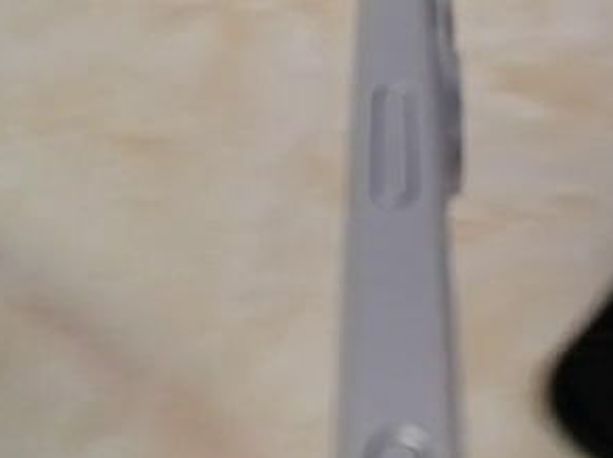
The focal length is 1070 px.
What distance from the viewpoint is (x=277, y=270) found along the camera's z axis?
0.964 ft

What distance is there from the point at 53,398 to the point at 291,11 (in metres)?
0.148

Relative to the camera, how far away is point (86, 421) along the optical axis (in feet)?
0.953

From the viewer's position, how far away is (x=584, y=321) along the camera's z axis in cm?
24.6

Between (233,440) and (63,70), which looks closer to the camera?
(233,440)

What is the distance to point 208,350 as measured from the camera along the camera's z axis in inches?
11.34

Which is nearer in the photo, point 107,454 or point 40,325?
point 107,454

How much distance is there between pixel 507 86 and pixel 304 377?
101mm

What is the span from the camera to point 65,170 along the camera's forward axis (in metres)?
0.352

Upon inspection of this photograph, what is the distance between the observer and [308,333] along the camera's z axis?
0.912 feet

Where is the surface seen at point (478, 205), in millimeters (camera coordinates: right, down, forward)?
(45, -6, 280)

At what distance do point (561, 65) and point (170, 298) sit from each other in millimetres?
129

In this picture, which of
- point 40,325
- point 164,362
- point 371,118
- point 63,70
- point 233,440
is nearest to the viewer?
point 371,118

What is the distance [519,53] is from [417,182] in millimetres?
229

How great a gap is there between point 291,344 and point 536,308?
2.55 inches

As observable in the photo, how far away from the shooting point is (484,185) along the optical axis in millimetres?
283

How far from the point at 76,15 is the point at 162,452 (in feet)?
0.638

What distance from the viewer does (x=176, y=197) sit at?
0.325m

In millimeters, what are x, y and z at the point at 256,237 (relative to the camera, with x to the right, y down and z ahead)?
(-14, 2, 304)

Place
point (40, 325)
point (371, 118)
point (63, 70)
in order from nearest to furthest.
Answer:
1. point (371, 118)
2. point (40, 325)
3. point (63, 70)

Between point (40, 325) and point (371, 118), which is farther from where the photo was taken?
point (40, 325)

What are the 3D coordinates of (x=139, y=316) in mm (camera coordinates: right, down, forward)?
(-48, 25, 304)

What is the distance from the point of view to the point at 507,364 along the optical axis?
0.251m
